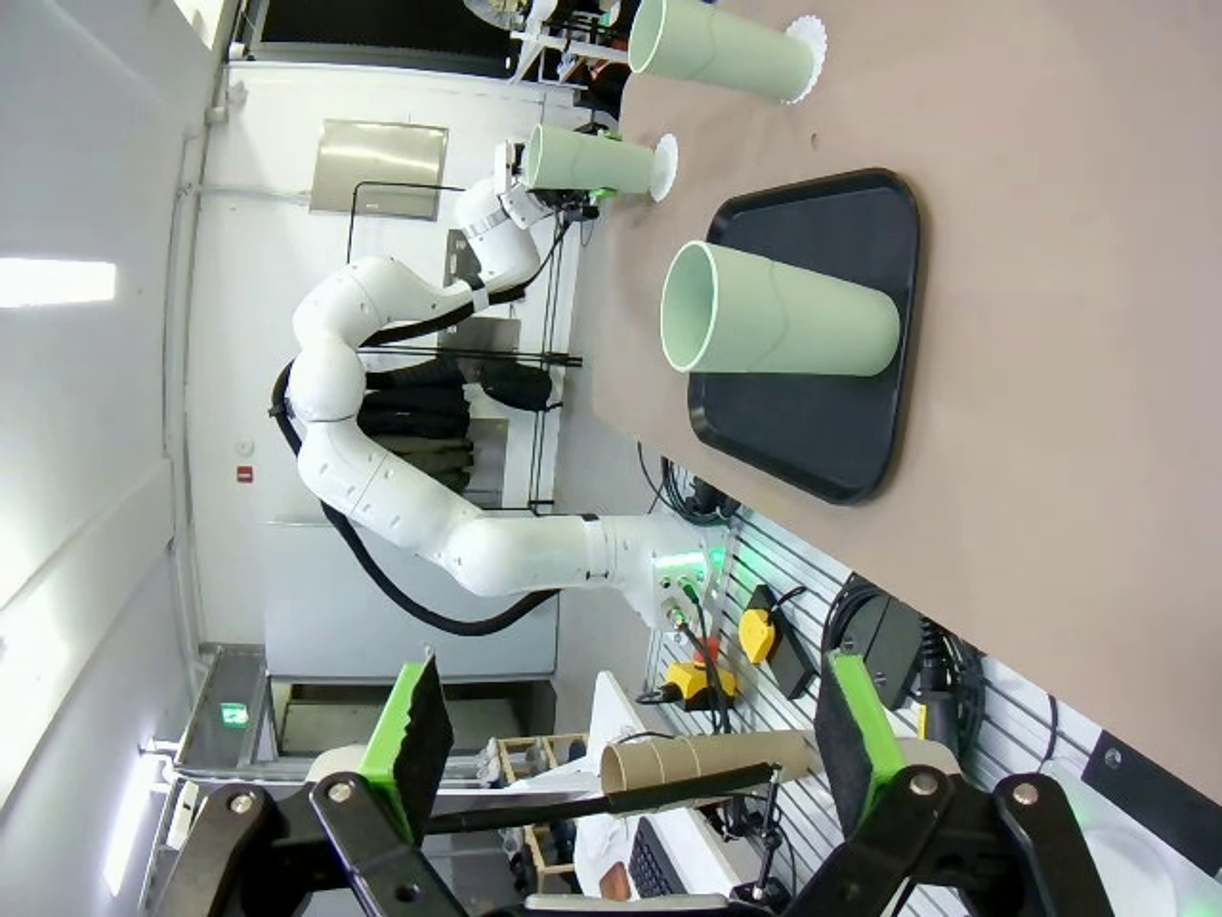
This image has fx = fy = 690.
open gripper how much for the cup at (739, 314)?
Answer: 7.2 cm
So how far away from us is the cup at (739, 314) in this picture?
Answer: 41.5 cm
